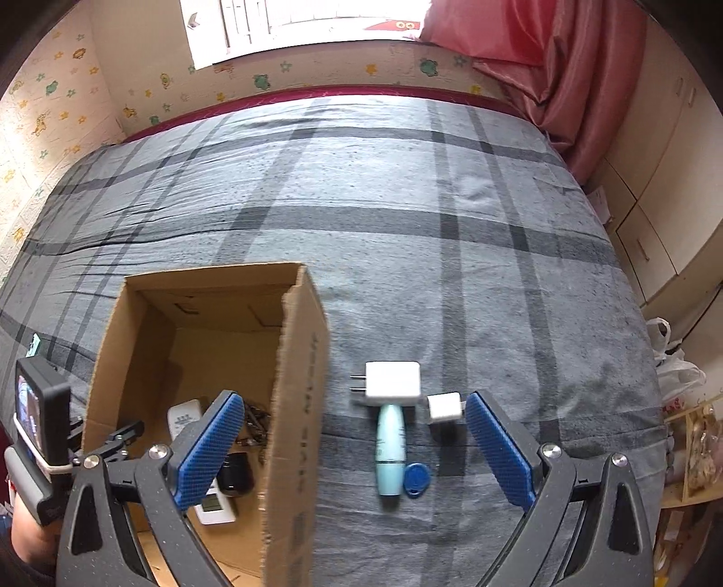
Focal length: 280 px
Estimate how far from the lens pixel <381, 485> is. Roughly is fine. Spell it out. Answer: Twenty-one centimetres.
Estimate how far from the lens pixel <288, 160> is. Roughly is fine. Spell it out. Answer: Forty-eight centimetres.
Estimate how far from the lens pixel <228, 510> is. Roughly is fine. Spell it out. Answer: Twenty centimetres.
Estimate how far from the lens pixel <412, 472> is. Roughly is fine. Spell it out. Answer: Twenty-two centimetres.
